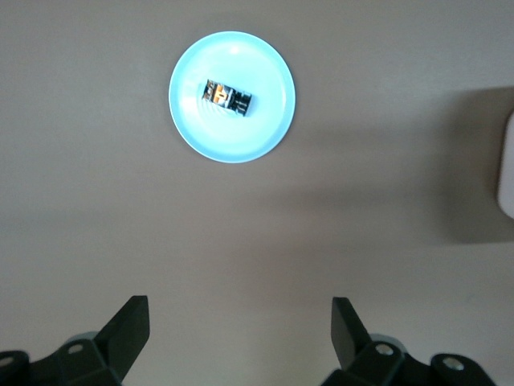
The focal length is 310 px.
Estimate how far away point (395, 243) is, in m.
0.534
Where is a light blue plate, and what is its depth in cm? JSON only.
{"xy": [239, 60], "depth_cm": 45.0}
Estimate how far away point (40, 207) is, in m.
0.511
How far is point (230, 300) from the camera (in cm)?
55.7
